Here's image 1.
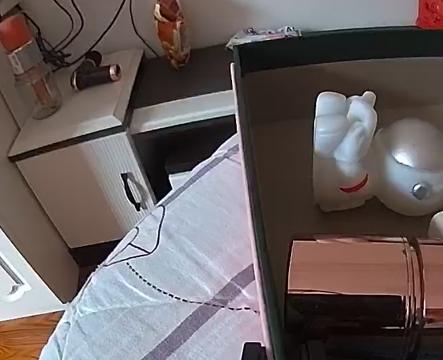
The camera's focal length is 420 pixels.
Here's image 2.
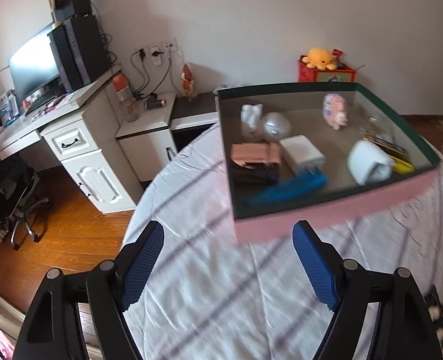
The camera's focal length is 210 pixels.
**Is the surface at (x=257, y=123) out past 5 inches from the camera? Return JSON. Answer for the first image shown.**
{"result": true}

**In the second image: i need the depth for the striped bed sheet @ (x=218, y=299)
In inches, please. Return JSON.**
{"result_in": 6.2}

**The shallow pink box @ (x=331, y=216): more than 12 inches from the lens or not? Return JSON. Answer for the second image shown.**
{"result": false}

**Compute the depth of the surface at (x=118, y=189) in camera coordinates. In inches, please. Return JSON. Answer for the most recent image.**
{"result_in": 39.9}

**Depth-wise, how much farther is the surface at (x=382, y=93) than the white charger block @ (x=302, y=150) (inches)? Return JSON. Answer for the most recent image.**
{"result_in": 39.4}

